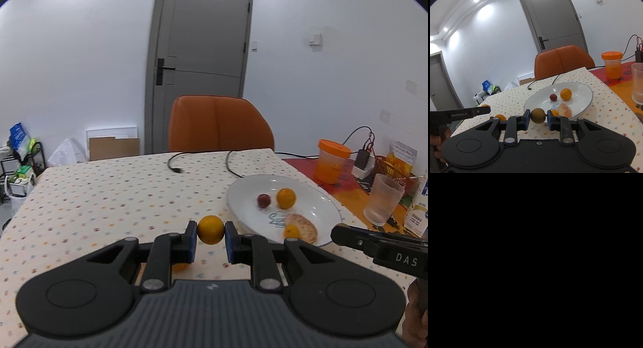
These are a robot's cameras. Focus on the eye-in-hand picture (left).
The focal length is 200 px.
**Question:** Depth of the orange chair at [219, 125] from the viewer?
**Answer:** Looks like 30.7 inches.

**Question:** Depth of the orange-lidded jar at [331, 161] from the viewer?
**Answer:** Looks like 18.7 inches.

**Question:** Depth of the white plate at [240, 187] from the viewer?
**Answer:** Looks like 14.4 inches.

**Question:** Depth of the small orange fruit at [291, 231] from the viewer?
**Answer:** Looks like 10.8 inches.

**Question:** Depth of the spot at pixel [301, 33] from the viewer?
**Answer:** Looks like 37.2 inches.

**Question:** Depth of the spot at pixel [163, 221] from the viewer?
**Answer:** Looks like 12.1 inches.

